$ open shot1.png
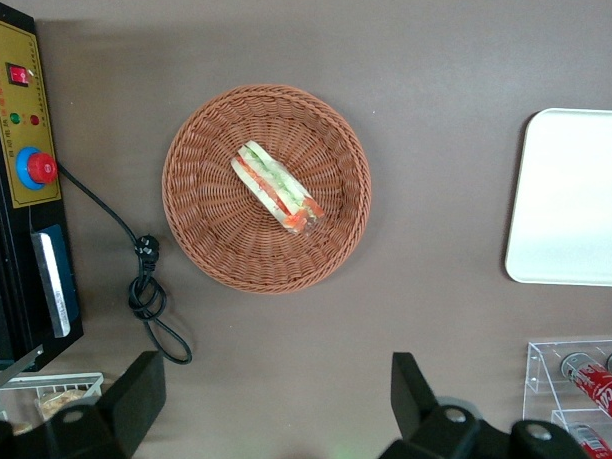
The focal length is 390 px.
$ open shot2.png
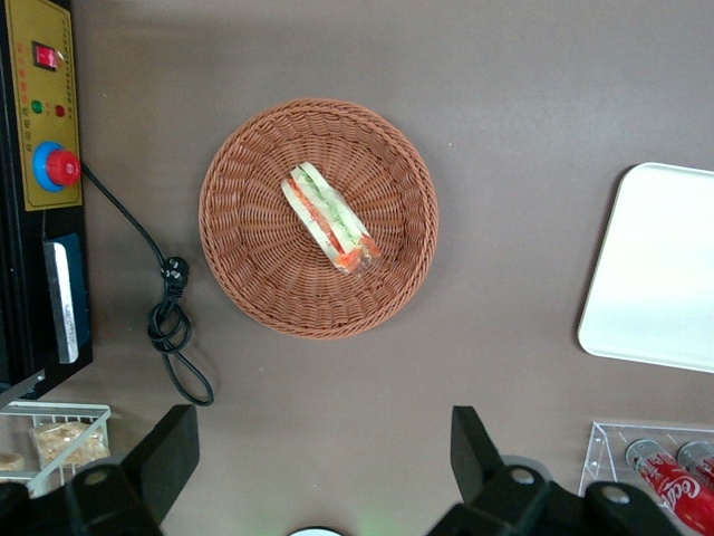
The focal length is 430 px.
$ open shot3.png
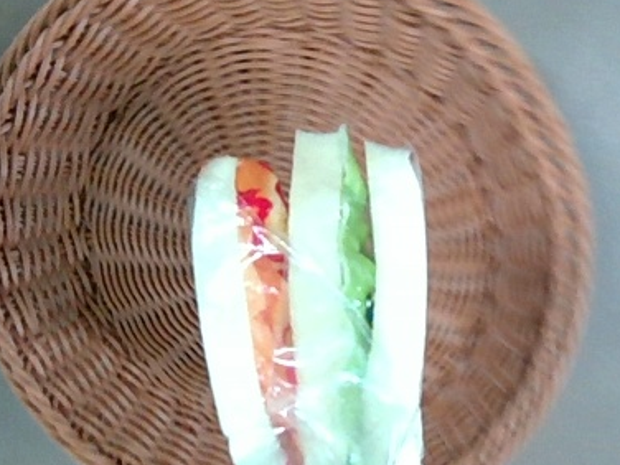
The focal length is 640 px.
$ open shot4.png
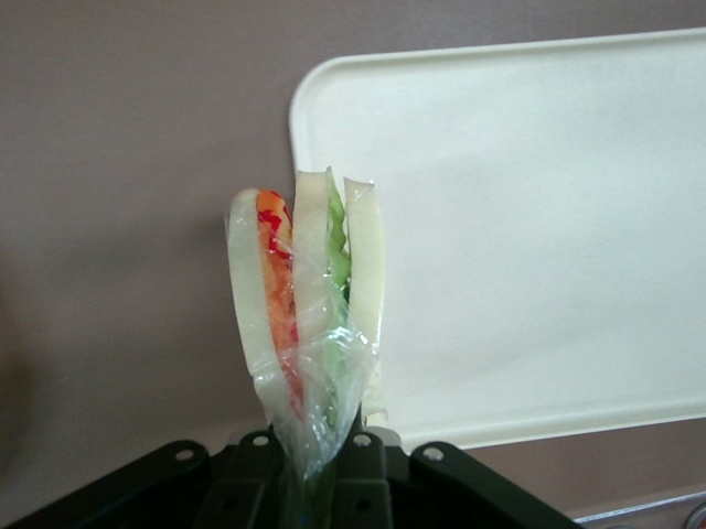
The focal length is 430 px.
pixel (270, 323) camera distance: 13 centimeters
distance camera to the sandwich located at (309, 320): 13 centimeters
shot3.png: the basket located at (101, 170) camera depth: 35 centimeters
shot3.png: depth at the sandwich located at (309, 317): 13 centimeters
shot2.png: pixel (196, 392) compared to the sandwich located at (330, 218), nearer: the sandwich located at (330, 218)
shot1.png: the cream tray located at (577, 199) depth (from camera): 58 centimeters
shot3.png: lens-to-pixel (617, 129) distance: 30 centimeters
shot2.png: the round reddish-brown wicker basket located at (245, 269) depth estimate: 57 centimeters
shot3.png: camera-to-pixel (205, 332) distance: 14 centimeters
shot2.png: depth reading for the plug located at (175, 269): 58 centimeters
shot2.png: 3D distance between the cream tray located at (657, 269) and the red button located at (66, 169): 76 centimeters
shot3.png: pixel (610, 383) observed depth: 33 centimeters
